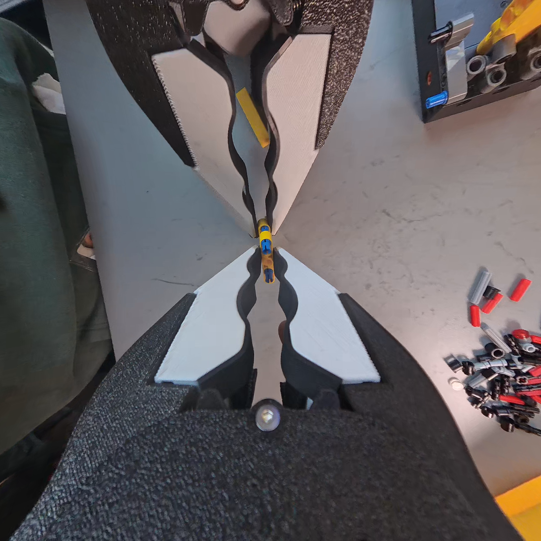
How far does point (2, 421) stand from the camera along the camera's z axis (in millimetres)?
176

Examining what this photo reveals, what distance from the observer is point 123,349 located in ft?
0.822

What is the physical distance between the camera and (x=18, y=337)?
17.0cm

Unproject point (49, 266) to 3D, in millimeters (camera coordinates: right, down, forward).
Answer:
(-177, -4, 182)

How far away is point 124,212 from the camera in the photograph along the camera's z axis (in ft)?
0.680

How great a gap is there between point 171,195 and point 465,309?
24.7 cm

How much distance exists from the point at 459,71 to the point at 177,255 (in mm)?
218

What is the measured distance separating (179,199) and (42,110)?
132mm

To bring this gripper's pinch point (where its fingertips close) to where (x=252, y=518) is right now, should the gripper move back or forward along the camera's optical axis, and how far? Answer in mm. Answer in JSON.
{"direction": "back", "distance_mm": 114}

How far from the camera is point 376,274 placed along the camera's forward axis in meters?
0.175

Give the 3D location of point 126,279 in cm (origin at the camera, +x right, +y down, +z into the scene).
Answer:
(-14.3, 0.9, 22.6)

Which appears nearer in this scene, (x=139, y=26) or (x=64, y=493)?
(x=64, y=493)

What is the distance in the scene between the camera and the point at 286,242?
0.183m

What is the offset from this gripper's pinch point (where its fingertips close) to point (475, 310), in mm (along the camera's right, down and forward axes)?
(146, 43, 8)

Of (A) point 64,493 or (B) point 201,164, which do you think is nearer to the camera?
(A) point 64,493

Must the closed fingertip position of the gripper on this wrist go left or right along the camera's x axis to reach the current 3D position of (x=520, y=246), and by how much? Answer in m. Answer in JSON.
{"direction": "right", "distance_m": 0.165}

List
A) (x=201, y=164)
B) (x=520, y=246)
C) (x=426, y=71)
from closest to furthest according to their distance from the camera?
1. (x=201, y=164)
2. (x=426, y=71)
3. (x=520, y=246)

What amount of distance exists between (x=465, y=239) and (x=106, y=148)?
0.952ft

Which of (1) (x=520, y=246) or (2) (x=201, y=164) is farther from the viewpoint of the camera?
(1) (x=520, y=246)

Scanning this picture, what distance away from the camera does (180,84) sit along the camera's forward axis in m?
0.086

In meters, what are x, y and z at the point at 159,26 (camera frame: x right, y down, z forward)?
(-0.036, -0.079, 0.073)

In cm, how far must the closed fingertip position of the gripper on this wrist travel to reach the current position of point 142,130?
14.8

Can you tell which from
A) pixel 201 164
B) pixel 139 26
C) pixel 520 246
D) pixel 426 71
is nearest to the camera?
pixel 139 26

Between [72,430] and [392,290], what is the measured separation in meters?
1.204

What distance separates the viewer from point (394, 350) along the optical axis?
72 mm

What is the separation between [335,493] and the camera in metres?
0.041

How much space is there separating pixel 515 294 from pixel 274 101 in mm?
196
